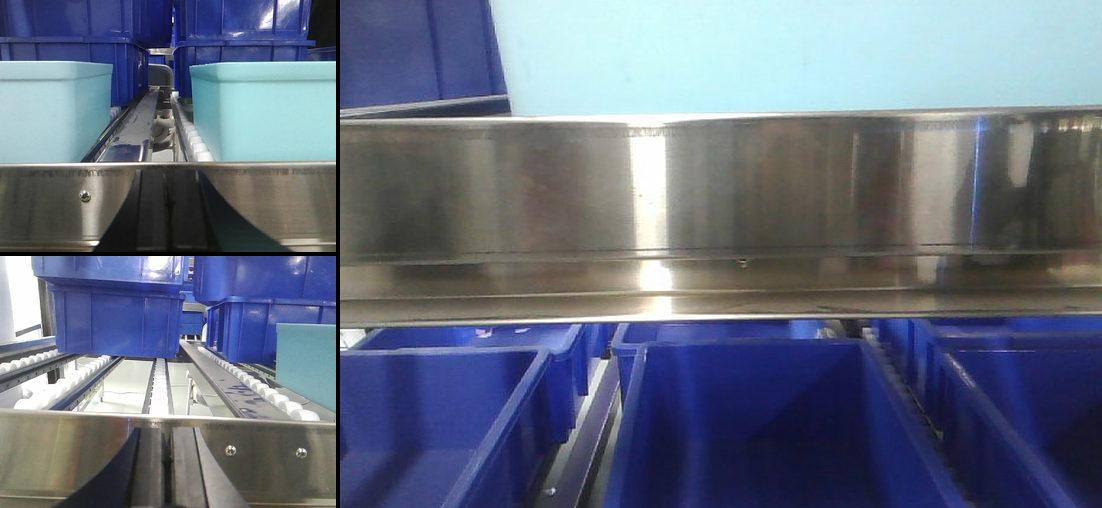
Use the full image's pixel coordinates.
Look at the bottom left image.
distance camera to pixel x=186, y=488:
7.5 centimeters
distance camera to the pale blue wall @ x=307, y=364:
38.8 centimeters
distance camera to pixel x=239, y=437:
21.9 centimeters
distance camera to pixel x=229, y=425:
21.9 centimeters
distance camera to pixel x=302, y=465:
22.2 centimeters
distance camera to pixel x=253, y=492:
22.0 centimeters
